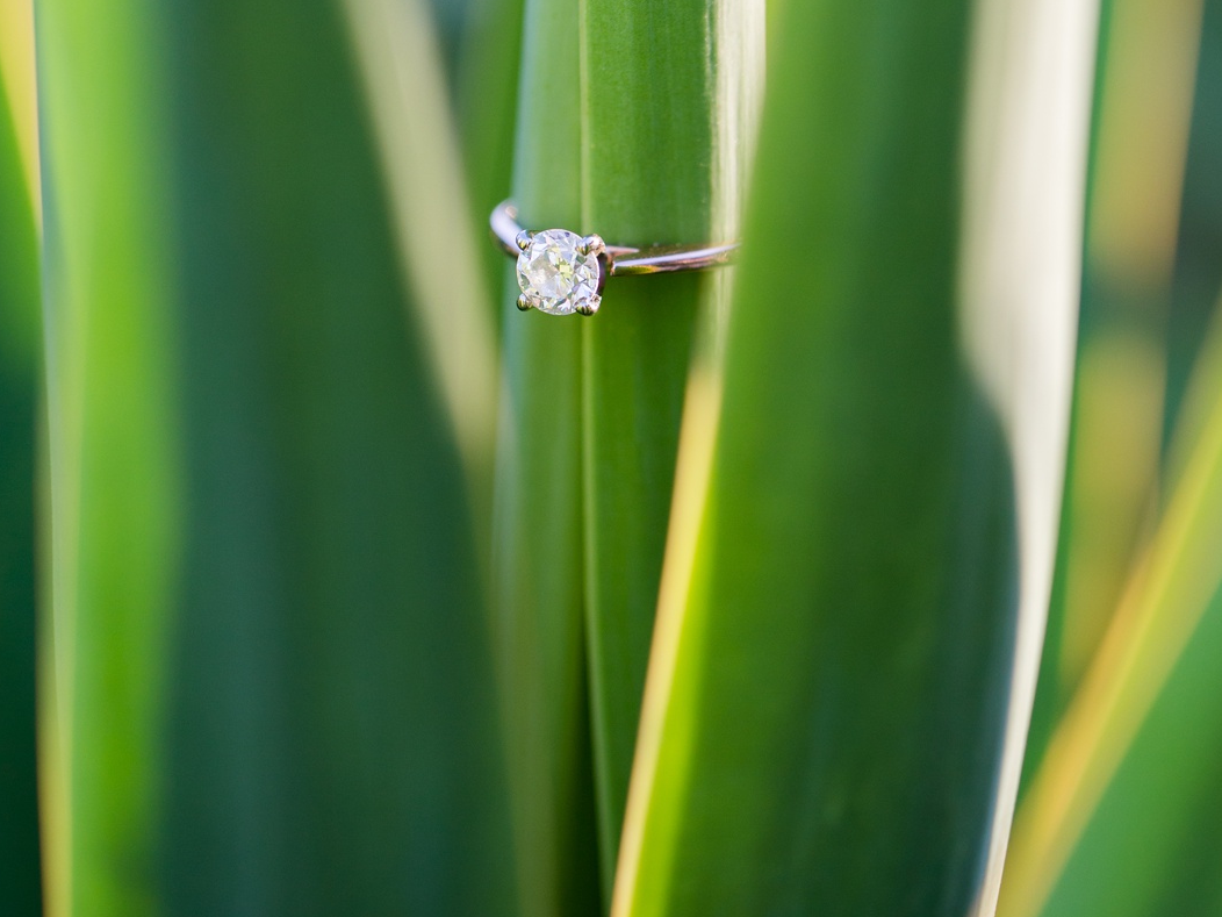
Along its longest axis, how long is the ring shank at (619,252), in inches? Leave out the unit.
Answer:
0.8
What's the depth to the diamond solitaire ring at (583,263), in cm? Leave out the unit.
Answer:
16.2
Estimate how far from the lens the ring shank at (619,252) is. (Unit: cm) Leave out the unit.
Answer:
16.3
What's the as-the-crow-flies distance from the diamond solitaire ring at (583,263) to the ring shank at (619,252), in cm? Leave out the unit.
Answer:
0.3
